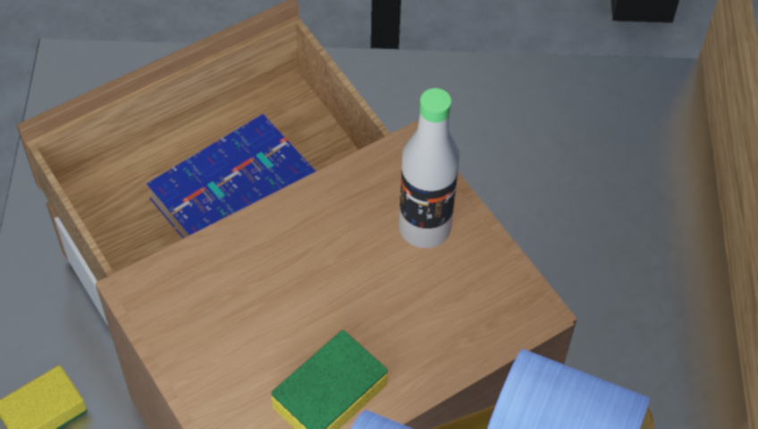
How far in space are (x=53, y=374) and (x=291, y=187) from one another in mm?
417

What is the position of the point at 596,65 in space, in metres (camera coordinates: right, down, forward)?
(0.327, -0.223, 2.075)

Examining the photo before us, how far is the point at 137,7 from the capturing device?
323.0 centimetres

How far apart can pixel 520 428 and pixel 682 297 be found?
0.78 meters

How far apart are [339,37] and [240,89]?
1.40 m

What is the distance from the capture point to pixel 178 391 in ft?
4.75

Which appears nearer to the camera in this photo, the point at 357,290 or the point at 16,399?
the point at 357,290

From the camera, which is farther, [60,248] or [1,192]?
[1,192]

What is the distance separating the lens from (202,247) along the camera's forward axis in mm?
1544

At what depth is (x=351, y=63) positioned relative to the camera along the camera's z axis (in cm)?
206.9

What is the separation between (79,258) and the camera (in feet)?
5.71

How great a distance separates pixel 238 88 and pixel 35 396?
471 millimetres

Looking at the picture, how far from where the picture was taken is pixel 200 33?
319.1cm

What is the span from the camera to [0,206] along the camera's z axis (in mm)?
2924

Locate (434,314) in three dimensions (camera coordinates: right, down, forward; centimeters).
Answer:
(6.1, 10.8, 150.3)

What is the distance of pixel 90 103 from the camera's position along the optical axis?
66.11 inches

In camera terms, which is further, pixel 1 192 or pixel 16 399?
pixel 1 192
